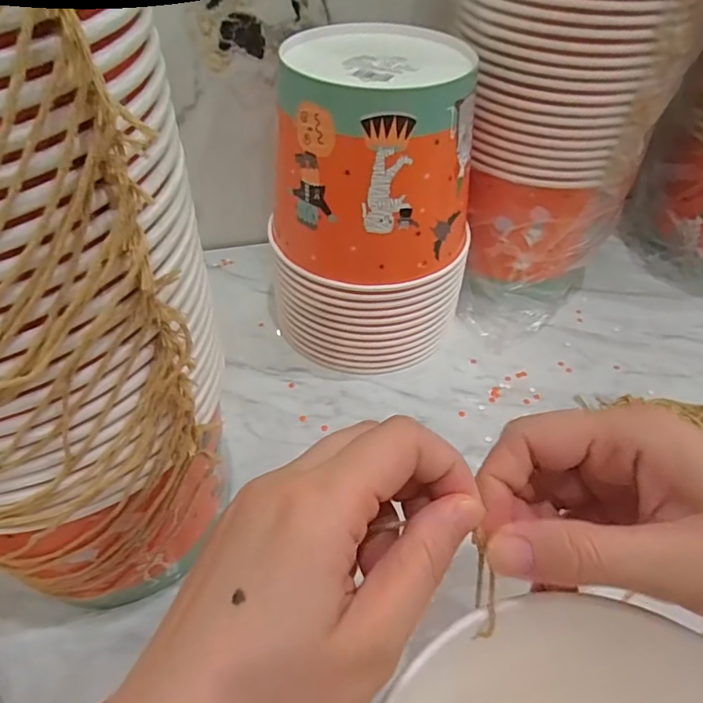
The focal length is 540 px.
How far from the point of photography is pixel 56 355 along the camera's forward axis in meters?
0.165

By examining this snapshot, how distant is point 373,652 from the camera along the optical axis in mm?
153

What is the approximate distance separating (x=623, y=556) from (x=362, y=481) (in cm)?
8.9

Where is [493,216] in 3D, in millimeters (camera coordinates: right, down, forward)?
(119, -114, 458)

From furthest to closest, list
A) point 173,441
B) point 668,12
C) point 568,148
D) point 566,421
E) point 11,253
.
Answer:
point 568,148, point 668,12, point 173,441, point 566,421, point 11,253

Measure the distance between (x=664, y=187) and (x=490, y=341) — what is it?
25.1 centimetres

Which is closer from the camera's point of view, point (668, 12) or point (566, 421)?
point (566, 421)

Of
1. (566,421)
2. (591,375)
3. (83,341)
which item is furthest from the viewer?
(591,375)

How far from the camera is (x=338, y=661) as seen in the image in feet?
0.480

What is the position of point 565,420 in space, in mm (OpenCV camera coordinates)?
(79, 25, 202)

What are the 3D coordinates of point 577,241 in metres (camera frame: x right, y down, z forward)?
(0.193, -0.094, 0.465)

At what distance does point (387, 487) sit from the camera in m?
0.171

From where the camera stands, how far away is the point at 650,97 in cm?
37.7

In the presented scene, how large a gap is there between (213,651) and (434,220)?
1.001 feet

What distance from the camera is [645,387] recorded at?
0.452 m

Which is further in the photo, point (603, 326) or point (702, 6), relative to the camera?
point (603, 326)

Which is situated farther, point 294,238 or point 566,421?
point 294,238

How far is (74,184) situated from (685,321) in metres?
0.531

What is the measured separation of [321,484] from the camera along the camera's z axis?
163 mm

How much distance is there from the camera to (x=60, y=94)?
13.2 centimetres

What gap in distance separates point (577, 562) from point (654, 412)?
6.1 cm

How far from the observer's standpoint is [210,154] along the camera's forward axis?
0.512 meters

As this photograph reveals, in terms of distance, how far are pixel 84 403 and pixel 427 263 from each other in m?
0.271
